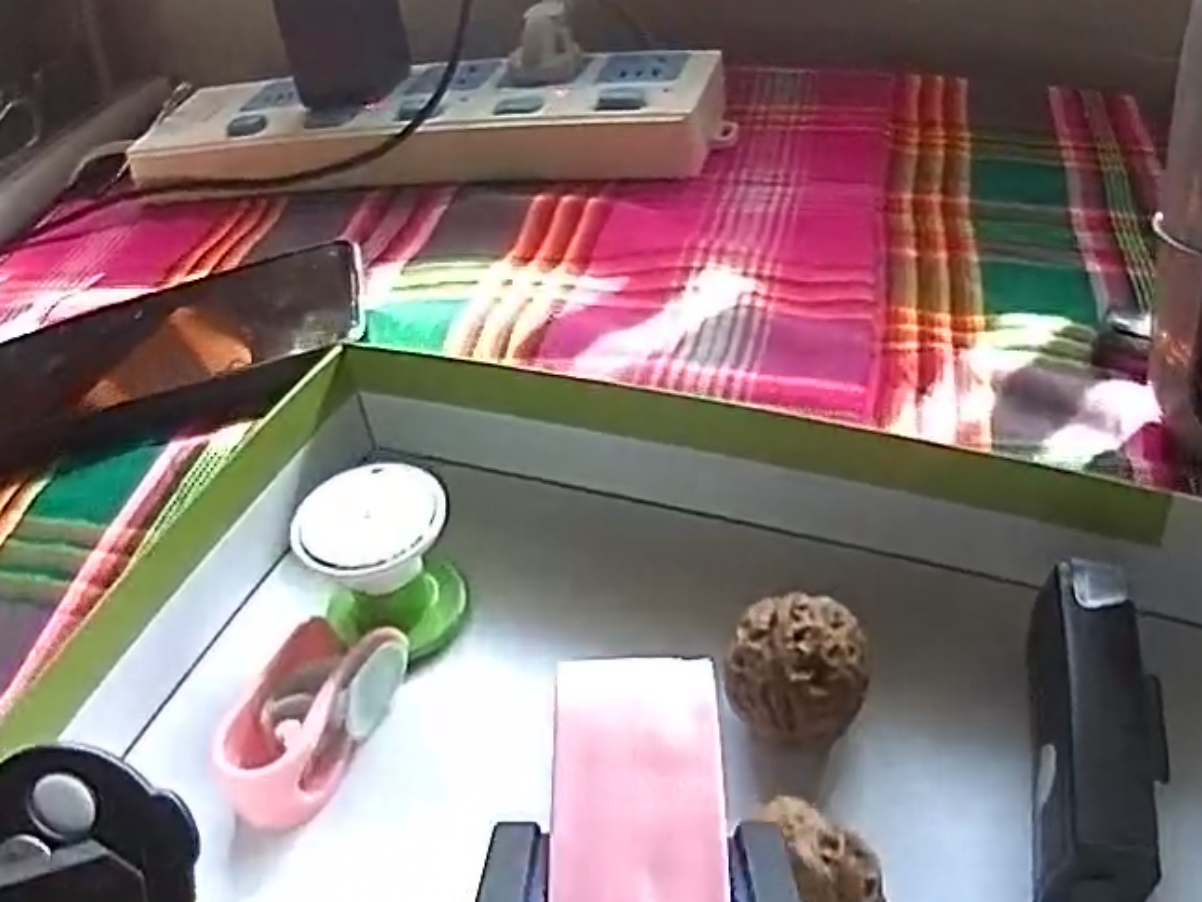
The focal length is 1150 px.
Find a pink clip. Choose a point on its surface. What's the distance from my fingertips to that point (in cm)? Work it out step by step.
Where the fingertips would meet: pixel (633, 885), depth ≈ 12.9 cm
Pink clip: pixel (640, 858), depth ≈ 10.9 cm
Forward = object depth − fingertip depth = 10.9 − 12.9 = -2.0 cm
Right of the fingertips ≈ 0.1 cm
Down from the fingertips ≈ -0.9 cm
Distance = √(forward² + right² + down²) = √((-2.0)² + 0.1² + (-0.9)²) = 2.2 cm
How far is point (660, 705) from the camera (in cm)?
12.2
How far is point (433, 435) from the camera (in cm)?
29.3
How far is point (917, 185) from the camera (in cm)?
39.0
